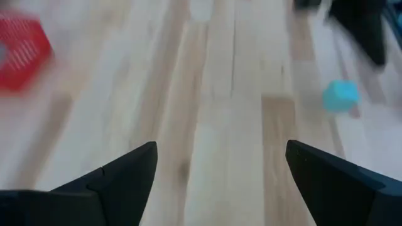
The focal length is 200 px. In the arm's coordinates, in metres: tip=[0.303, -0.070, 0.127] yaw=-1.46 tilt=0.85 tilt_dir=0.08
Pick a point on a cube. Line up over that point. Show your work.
Cube: pixel (340, 96)
Going straight down, the gripper lands at: (207, 191)
Offset right in the image ≈ 0.168 m
Offset up in the image ≈ 0.109 m
Image right, in the arm's axes = (cos(yaw), sin(yaw)) = (cos(-1.46), sin(-1.46)) = (0.111, -0.994)
Image up, in the arm's axes = (-sin(yaw), cos(yaw)) = (0.994, 0.111)
Move = offset right · image right + offset up · image up = 0.168 · (0.111, -0.994) + 0.109 · (0.994, 0.111) = (0.127, -0.155) m
New position = tip + move = (0.303, -0.070) + (0.127, -0.155) = (0.430, -0.225) m
Distance to move = √(0.127² + (-0.155)²) = 0.200 m
Already lined up (within 0.02 m)? 0.200 ≥ 0.02, so no
